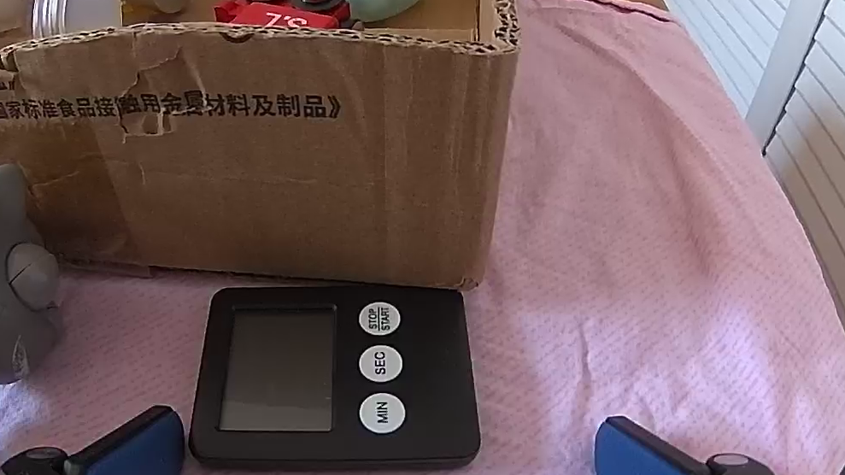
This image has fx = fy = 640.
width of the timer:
6.8 cm
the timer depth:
15.2 cm
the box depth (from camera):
14.3 cm
